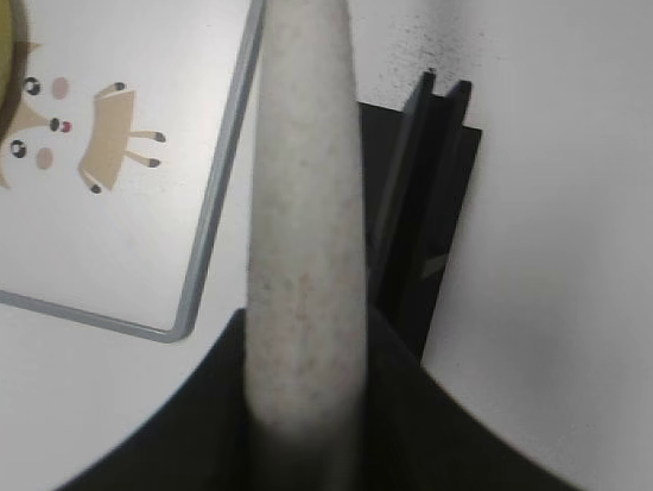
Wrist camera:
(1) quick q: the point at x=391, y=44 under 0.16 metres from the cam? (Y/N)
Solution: N
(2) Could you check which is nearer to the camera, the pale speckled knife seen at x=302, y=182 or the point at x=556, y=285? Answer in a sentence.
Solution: It's the pale speckled knife seen at x=302, y=182.
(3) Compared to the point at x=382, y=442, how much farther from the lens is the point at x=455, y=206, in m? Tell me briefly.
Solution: Estimated 0.263 metres.
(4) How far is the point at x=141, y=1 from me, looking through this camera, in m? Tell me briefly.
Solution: Maybe 0.340 metres.
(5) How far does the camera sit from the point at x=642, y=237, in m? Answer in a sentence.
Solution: It's 0.340 metres away.
